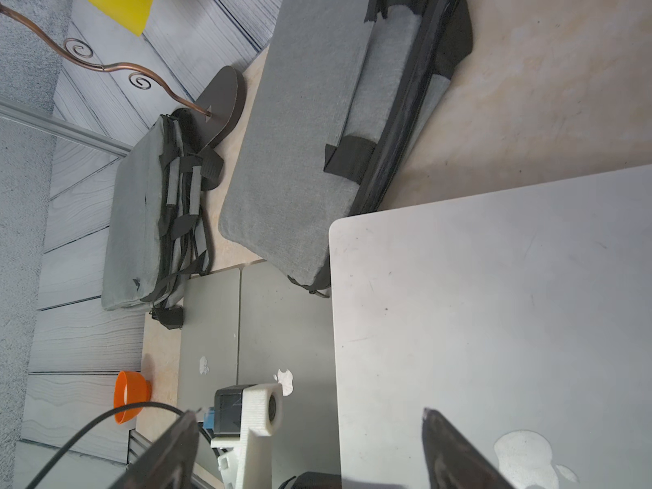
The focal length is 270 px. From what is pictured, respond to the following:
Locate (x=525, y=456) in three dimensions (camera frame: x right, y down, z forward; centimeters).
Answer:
(10.2, 10.2, 14.3)

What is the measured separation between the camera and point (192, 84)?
0.59m

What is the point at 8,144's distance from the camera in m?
0.58

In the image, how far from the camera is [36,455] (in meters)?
0.53

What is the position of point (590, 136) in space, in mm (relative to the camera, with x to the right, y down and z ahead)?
(178, -68, 198)

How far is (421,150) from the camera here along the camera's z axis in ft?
0.90

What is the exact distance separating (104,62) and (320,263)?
610 mm

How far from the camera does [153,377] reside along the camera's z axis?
0.62m

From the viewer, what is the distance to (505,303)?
16.1cm

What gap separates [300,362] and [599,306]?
271 millimetres

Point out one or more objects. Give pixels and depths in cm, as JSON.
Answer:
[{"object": "laptop", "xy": [518, 317], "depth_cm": 15.7}]

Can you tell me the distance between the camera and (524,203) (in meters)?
0.17

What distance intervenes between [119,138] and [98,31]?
0.974 ft

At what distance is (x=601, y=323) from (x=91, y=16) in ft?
2.40

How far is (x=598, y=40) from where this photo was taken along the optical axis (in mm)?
204

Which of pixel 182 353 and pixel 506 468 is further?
pixel 182 353

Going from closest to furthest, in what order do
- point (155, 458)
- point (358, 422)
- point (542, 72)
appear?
point (155, 458), point (358, 422), point (542, 72)

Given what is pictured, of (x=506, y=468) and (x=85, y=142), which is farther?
(x=85, y=142)
